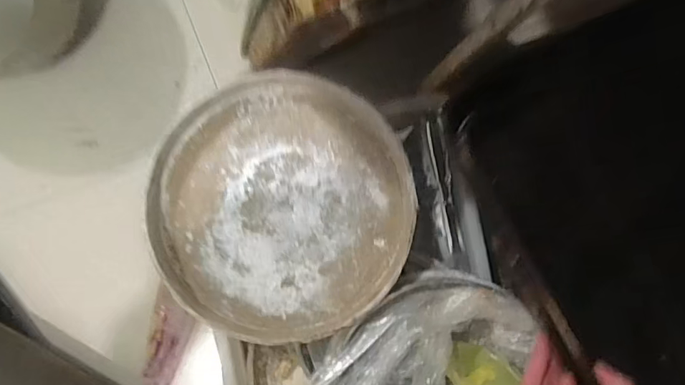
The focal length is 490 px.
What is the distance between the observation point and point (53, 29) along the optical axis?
29.69 inches

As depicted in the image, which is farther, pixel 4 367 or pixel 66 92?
pixel 66 92

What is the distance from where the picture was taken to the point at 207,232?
61.5 cm

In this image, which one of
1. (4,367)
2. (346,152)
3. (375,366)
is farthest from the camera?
(4,367)

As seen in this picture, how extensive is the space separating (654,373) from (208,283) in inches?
20.13

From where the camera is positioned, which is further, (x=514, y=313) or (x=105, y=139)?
(x=105, y=139)

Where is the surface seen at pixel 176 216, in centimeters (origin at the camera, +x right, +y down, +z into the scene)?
(-20.9, 3.0, 61.5)

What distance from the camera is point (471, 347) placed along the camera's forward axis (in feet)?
2.018

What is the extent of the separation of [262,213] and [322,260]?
0.096 m

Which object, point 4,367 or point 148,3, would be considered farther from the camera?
point 148,3

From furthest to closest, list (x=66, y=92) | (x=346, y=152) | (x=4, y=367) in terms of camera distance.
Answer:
(x=66, y=92), (x=4, y=367), (x=346, y=152)

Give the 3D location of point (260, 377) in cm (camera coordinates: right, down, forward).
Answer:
(-11.4, 25.7, 67.7)

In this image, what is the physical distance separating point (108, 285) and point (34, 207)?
186 mm

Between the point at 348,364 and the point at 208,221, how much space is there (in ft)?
0.806

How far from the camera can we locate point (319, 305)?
0.622 meters

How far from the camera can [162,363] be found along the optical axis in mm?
859

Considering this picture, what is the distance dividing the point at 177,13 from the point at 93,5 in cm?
14.3

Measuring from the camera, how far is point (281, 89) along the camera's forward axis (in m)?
0.641

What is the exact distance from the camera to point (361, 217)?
2.065ft

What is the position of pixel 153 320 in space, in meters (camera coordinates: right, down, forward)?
(-0.332, 0.226, 0.858)

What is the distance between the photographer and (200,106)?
1.948ft

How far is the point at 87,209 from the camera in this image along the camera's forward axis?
88.4cm

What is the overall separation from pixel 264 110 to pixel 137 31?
1.380 feet
